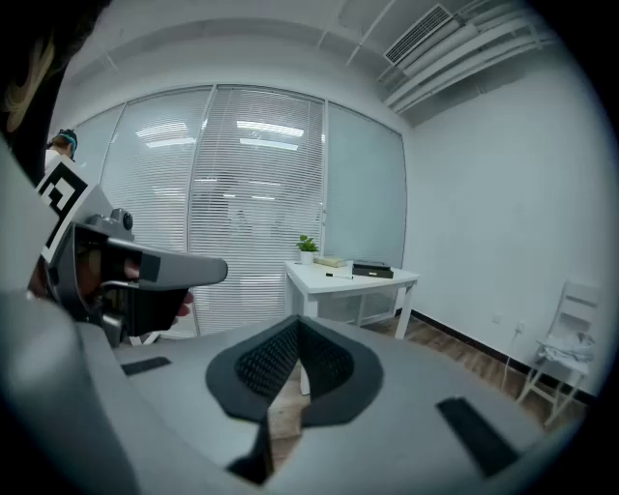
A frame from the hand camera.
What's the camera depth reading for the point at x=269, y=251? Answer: The point at x=269, y=251 sits about 1.104 m away.
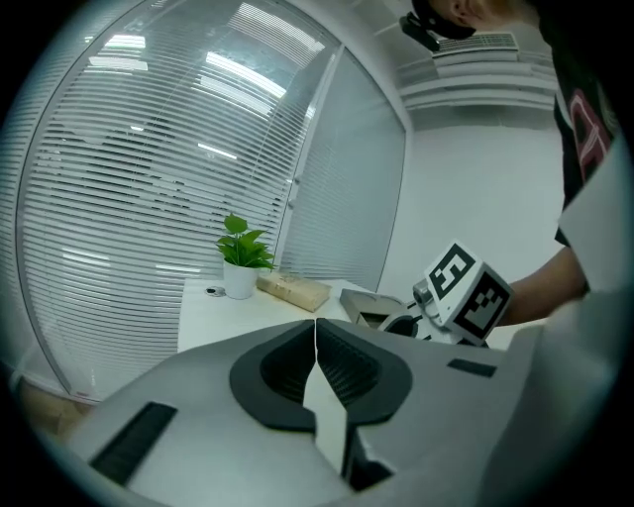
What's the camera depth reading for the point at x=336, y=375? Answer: The point at x=336, y=375 sits about 0.080 m away.
